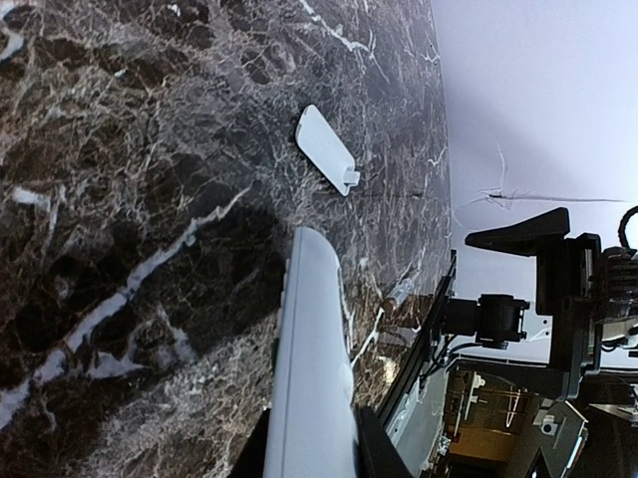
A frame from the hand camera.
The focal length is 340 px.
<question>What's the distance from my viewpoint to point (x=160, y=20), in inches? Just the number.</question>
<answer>3.7</answer>
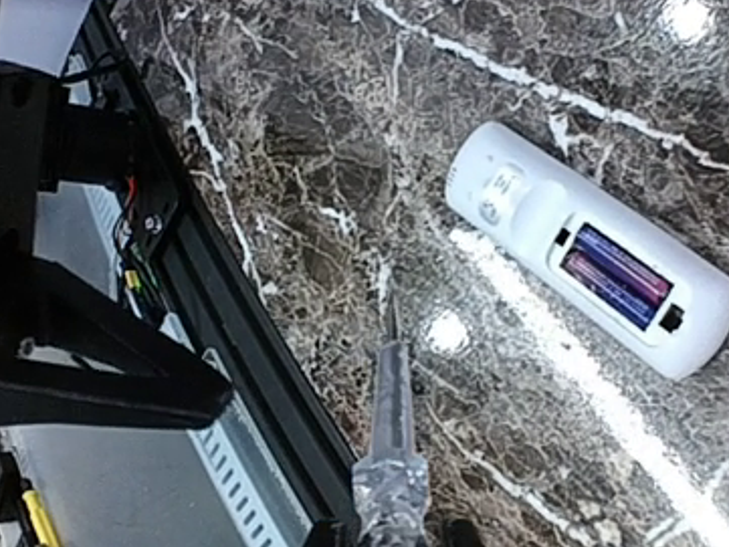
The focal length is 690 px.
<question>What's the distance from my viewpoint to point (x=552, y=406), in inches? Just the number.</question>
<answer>11.6</answer>
